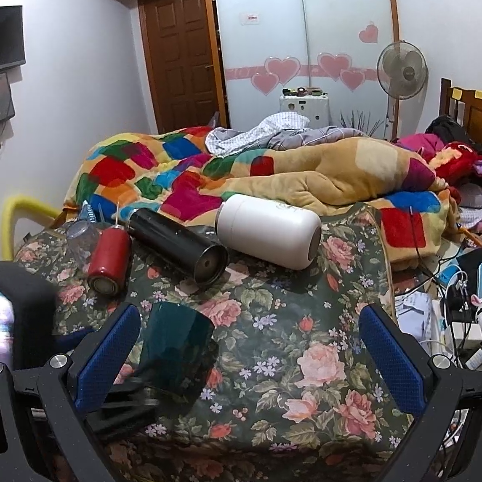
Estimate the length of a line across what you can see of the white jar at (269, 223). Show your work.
Physical size ≈ 8.1 cm
Edge pixels: (259, 258), (276, 200)
Size in the image = √((276 − 259)² + (258 − 200)²) = 60 px
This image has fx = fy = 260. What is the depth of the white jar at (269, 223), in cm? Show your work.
Distance = focal length × physical size / size in the image = 260 × 8.1 / 60 = 35.1 cm
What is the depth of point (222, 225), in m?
0.36
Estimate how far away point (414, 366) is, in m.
0.06
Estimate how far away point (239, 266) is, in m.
0.38
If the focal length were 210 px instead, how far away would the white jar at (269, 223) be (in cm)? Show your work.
Distance = focal length × physical size / size in the image = 210 × 8.1 / 60 = 28.4 cm
